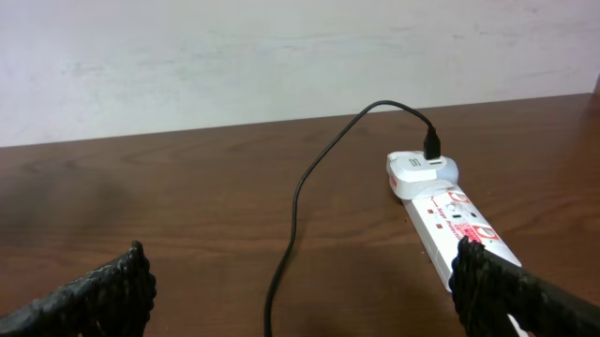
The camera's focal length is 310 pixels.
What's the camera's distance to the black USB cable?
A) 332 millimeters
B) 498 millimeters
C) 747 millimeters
A
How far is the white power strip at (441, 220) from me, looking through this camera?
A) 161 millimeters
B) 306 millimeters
B
